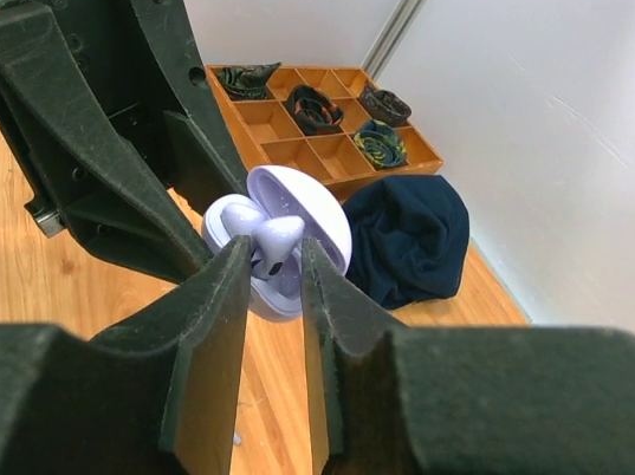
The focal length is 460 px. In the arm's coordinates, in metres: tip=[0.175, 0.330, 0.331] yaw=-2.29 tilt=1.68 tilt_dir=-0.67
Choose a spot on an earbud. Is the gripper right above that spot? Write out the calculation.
Earbud: pixel (278, 235)
Spot straight below the gripper: (274, 248)
Gap right in the image: about -0.001 m
Gap up in the image: about 0.001 m
Image right, in the arm's axes = (cos(yaw), sin(yaw)) = (cos(-2.29), sin(-2.29)) = (-0.659, -0.752)
Image up, in the arm's axes = (-sin(yaw), cos(yaw)) = (0.752, -0.659)
Move = gap right * image right + gap up * image up = -0.001 * (-0.659, -0.752) + 0.001 * (0.752, -0.659) = (0.001, 0.000) m
Goal = tip + move = (0.175, 0.330) + (0.001, 0.000) = (0.176, 0.330) m
Distance to move = sqrt(0.001^2 + 0.000^2) = 0.001 m
Lined up (within 0.02 m)? 0.001 < 0.02, so yes
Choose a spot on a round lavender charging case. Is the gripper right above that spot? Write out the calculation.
Round lavender charging case: pixel (280, 190)
Spot straight below the gripper: (274, 248)
Gap right in the image: about -0.002 m
Gap up in the image: about 0.017 m
Image right, in the arm's axes = (cos(yaw), sin(yaw)) = (cos(-2.29), sin(-2.29)) = (-0.659, -0.752)
Image up, in the arm's axes = (-sin(yaw), cos(yaw)) = (0.752, -0.659)
Move = gap right * image right + gap up * image up = -0.002 * (-0.659, -0.752) + 0.017 * (0.752, -0.659) = (0.014, -0.010) m
Goal = tip + move = (0.175, 0.330) + (0.014, -0.010) = (0.189, 0.320) m
Distance to move = sqrt(0.014^2 + (-0.010)^2) = 0.017 m
Lined up (within 0.02 m)? 0.017 < 0.02, so yes
